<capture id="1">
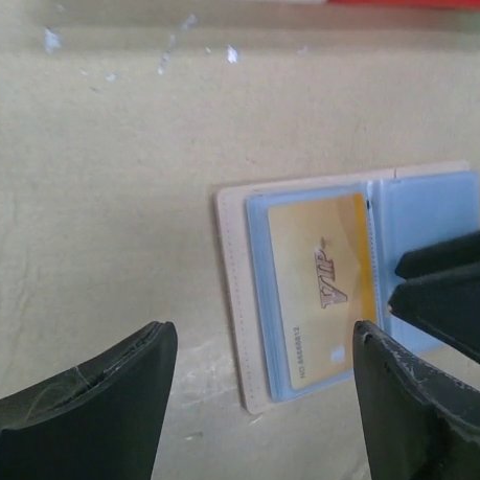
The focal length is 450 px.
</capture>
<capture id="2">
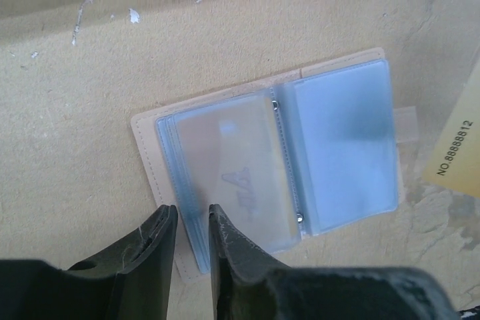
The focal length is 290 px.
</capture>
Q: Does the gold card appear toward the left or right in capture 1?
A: right
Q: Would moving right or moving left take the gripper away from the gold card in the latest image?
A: left
